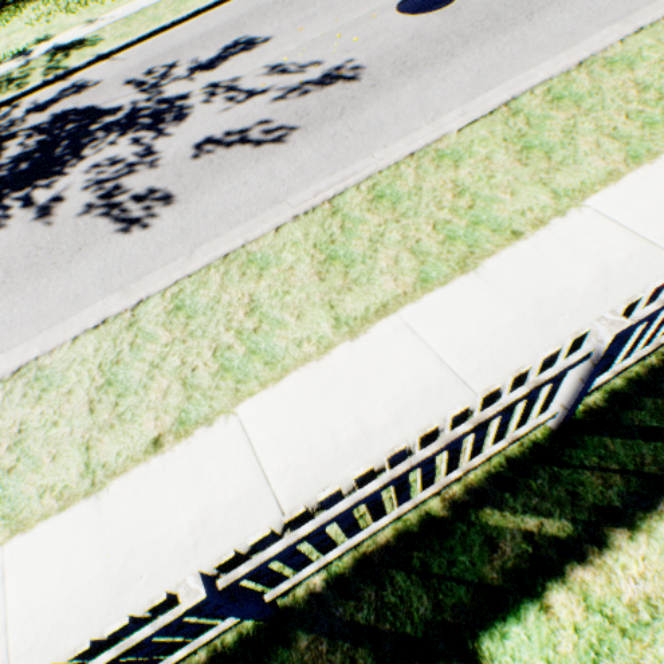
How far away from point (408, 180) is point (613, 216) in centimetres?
212

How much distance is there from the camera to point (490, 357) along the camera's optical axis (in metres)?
3.72

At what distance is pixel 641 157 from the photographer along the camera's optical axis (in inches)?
187

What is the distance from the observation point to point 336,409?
3.67 m

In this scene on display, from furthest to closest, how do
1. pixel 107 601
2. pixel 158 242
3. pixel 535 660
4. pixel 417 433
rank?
1. pixel 158 242
2. pixel 107 601
3. pixel 535 660
4. pixel 417 433

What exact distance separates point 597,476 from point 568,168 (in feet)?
11.0

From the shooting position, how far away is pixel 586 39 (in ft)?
21.4

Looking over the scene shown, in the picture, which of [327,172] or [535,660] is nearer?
[535,660]

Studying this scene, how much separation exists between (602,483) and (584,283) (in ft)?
5.73

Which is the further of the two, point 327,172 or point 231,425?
point 327,172

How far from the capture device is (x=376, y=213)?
4996mm

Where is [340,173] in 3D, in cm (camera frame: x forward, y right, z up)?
(577, 9, 212)

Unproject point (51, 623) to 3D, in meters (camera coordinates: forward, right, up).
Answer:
(3.04, -2.09, -2.17)

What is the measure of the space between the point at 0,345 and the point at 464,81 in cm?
732

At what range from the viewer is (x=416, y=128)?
6.04m

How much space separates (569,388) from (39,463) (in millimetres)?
4468

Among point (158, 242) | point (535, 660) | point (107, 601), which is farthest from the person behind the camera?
point (158, 242)

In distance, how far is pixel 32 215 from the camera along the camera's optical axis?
21.7ft

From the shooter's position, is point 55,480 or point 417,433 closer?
point 417,433

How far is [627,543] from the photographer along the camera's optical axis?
291 centimetres

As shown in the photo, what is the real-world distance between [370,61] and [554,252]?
5219mm

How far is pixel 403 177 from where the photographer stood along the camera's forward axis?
529 centimetres

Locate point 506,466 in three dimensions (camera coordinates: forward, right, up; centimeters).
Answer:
(329, 128, -100)
